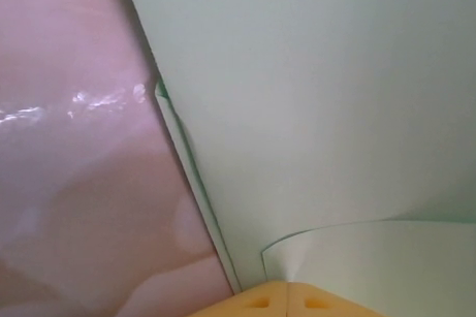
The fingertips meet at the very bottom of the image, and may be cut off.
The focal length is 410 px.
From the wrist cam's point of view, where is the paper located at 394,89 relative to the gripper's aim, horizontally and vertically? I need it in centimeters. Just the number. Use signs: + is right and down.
2.4, -4.5

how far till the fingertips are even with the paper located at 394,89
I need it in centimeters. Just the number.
2.0

